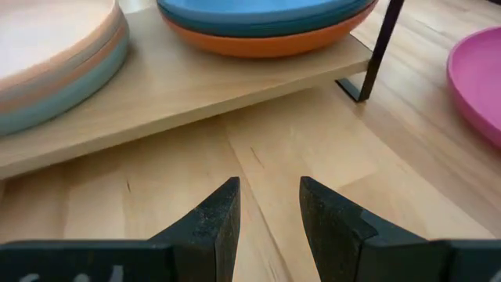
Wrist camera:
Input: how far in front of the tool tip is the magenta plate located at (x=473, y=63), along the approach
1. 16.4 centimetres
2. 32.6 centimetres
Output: 1
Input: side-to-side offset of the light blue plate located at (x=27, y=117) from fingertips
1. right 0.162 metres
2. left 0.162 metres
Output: 2
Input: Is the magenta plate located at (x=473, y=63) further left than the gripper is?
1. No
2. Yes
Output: 1
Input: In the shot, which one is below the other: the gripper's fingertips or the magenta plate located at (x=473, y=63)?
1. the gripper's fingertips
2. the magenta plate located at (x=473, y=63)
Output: 1
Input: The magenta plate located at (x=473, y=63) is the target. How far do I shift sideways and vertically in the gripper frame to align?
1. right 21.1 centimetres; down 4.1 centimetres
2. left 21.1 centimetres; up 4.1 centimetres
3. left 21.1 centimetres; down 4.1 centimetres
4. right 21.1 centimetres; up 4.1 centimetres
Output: 4
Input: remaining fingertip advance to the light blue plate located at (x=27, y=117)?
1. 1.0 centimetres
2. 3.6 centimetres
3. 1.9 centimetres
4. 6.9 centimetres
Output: 4
